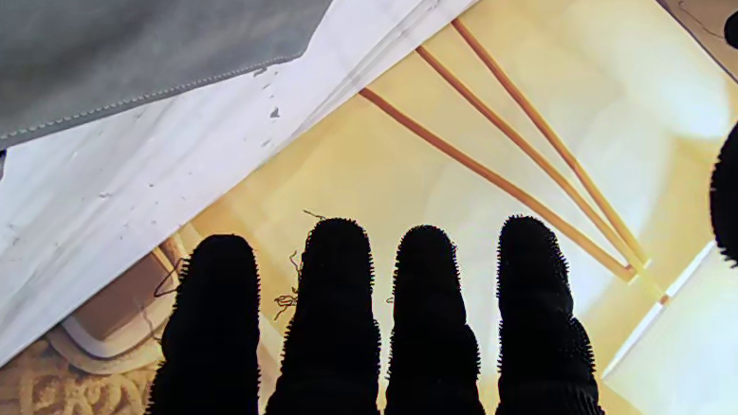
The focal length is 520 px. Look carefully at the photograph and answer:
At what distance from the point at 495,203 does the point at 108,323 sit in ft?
1.291

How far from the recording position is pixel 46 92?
21.2 cm

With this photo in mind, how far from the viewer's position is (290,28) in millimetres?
319

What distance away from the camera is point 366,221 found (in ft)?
1.775

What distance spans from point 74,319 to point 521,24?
1.886ft

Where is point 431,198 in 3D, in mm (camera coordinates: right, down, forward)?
(68, -10, 550)

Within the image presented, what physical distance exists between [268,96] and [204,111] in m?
0.068

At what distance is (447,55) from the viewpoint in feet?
1.983

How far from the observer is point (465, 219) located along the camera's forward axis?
543mm

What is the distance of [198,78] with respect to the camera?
0.955 feet

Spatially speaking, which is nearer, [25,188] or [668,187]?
[25,188]

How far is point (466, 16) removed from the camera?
0.622 metres

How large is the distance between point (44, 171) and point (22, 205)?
28mm

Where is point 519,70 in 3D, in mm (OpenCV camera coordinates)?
(180, -163, 600)

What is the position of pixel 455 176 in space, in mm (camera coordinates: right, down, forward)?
(96, -34, 557)

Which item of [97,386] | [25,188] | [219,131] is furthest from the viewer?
[97,386]

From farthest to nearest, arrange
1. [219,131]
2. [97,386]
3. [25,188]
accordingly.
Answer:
1. [97,386]
2. [219,131]
3. [25,188]

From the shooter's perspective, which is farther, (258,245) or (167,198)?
(258,245)

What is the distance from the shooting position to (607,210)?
550 millimetres

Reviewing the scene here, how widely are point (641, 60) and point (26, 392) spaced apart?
74.0 cm

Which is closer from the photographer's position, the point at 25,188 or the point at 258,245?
the point at 25,188

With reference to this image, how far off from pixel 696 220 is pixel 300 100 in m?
0.456

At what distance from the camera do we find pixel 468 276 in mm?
524
